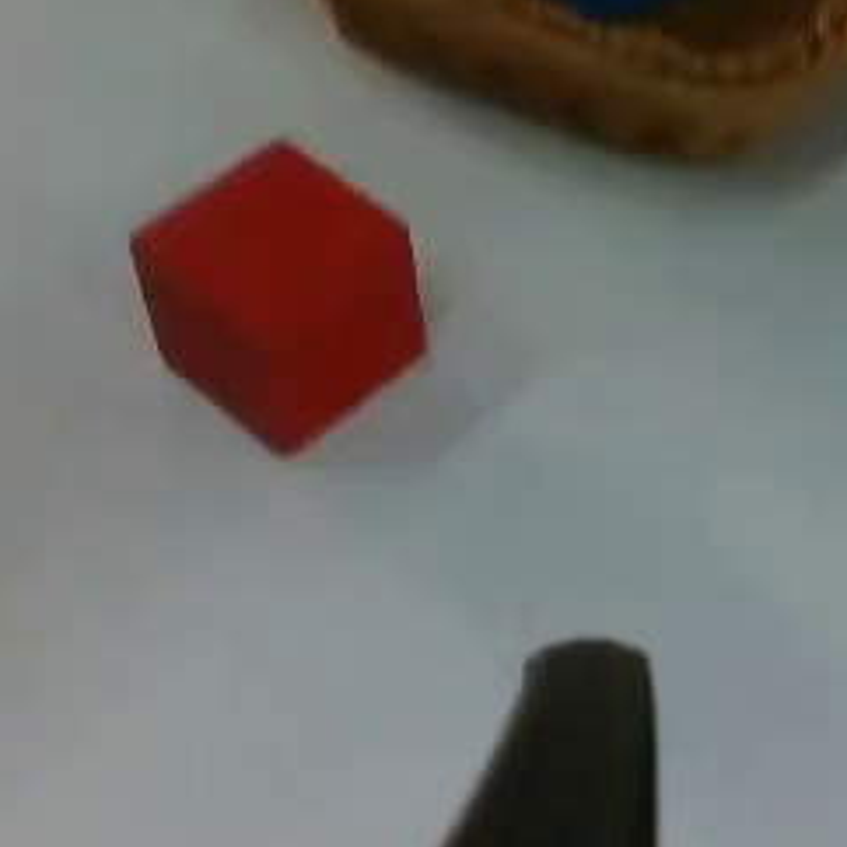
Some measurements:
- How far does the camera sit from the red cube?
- 491 millimeters
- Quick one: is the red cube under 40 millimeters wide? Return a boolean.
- False
